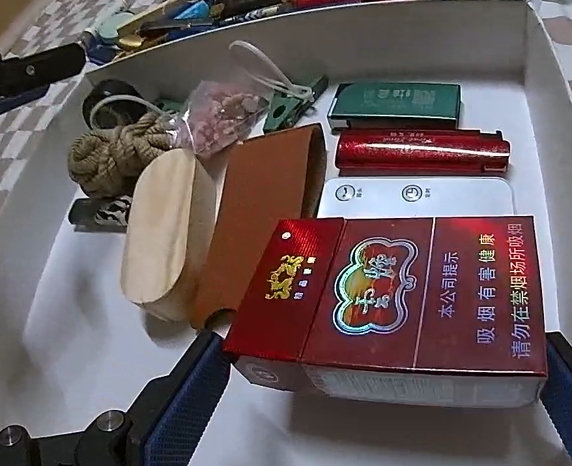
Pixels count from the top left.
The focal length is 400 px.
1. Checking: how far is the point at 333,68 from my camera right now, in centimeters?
22.4
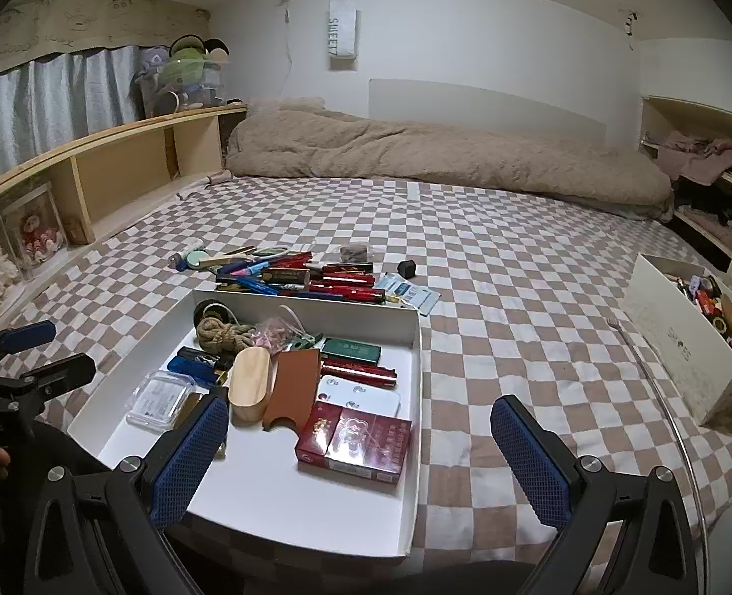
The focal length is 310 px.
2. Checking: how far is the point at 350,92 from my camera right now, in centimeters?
118.5
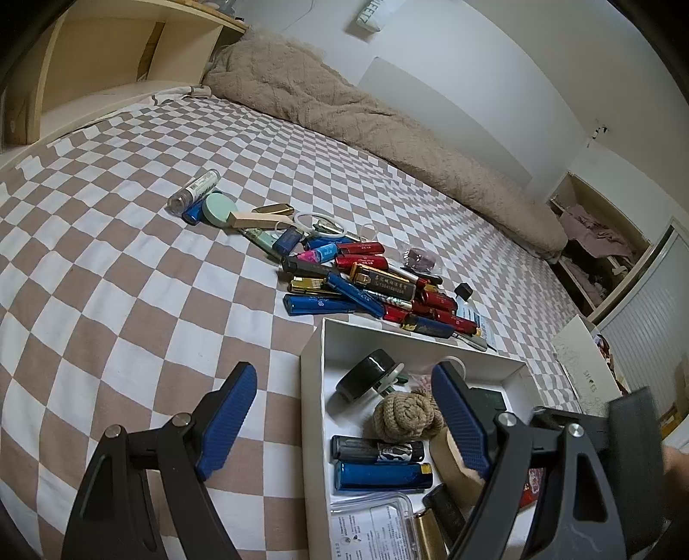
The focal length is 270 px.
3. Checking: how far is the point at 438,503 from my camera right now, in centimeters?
15.0
